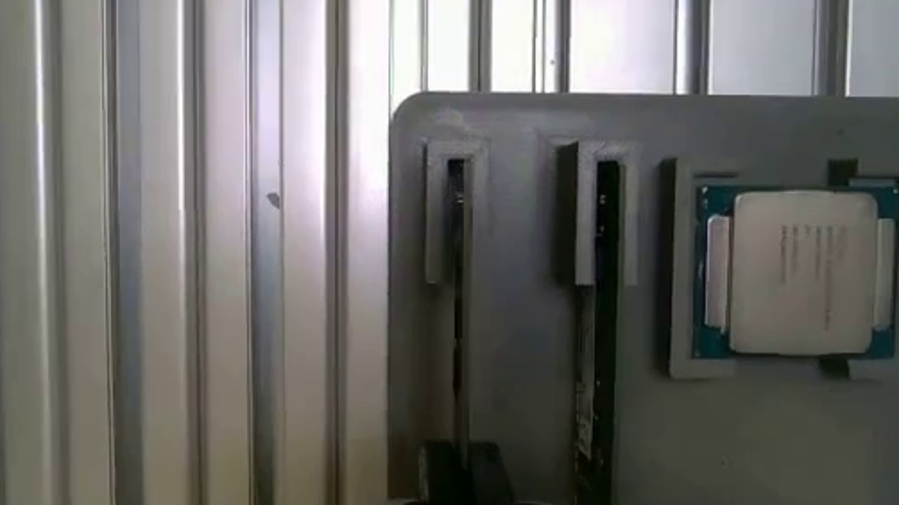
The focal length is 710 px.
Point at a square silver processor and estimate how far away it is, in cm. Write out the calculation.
Location: (803, 273)
Opposite edges: (803, 190), (803, 355)
Apparent span = 355 - 190 = 165 px
Physical span: about 4.2 cm
Distance from the camera = focal length * physical span / apparent span = 710 * 4.2 / 165 = 18.1 cm
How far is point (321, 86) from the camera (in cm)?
19.9
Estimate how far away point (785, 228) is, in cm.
17.7
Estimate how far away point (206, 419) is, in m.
0.203
